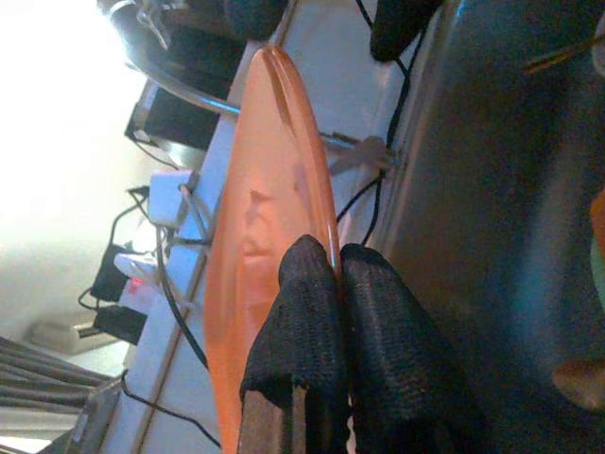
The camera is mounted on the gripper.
Query: Guess how far the point at (x=123, y=379) is from the lens. (in centimeters) Tell me briefly.
Result: Seen from the camera, the point at (x=123, y=379) lies at a depth of 45.2cm.
Query: What's the depth to the point at (x=586, y=398)? (in centimeters) Tell me briefly.
Result: Measured from the camera, the point at (x=586, y=398) is 28.3cm away.
Query: How far does the camera sit from the point at (x=265, y=174)? (in centimeters) Tell me briefly.
Result: The distance between the lens and the point at (x=265, y=174) is 19.2cm.
Query: What distance is the point at (x=326, y=356) from the camera at? (in centimeters) Tell me briefly.
Result: In this image, the depth of the point at (x=326, y=356) is roughly 6.1cm.
